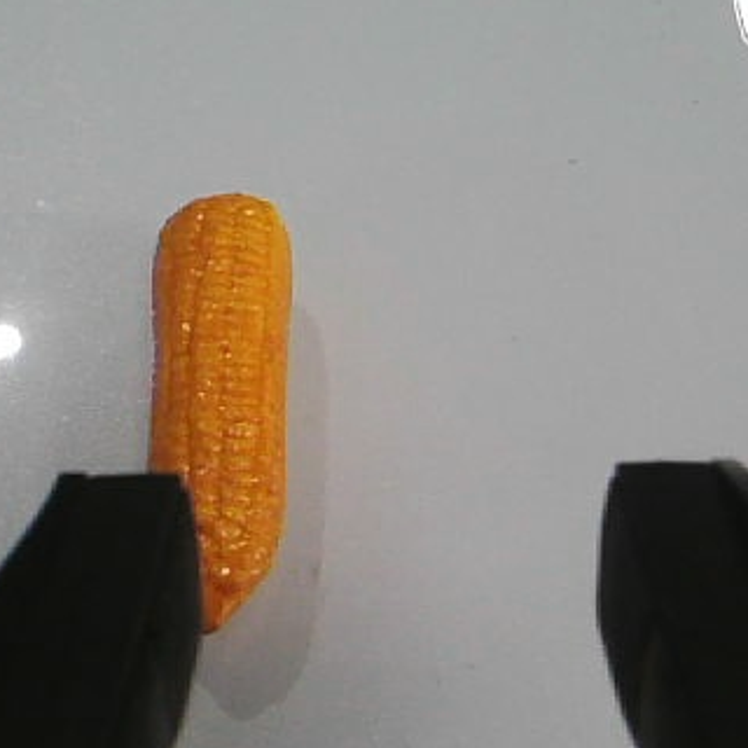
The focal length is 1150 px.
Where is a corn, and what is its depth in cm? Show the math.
Pixel: (223, 269)
Endpoints: (212, 630), (225, 195)
Size in pixels = √((225 − 212)² + (630 − 195)²) = 435 px
Real size ≈ 13.1 cm
Depth = focal length × real size / size in pixels = 1150 × 13.1 / 435 = 34.6 cm
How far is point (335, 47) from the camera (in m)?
0.467
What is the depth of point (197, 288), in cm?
34.6
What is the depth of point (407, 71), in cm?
46.1
